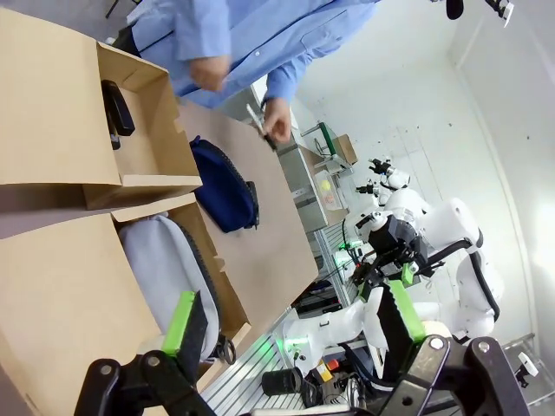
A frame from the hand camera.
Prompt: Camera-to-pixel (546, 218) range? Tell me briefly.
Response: 2.21 m or so.

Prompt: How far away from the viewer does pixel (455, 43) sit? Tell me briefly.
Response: 2.74 m from the camera.

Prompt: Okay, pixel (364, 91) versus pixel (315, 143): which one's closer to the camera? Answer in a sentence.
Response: It looks like pixel (315, 143) is nearer.

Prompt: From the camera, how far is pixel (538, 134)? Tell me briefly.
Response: Depth: 2.05 m.

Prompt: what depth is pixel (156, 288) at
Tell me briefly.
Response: 0.38 m.

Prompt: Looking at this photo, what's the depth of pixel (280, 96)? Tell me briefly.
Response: About 0.82 m.

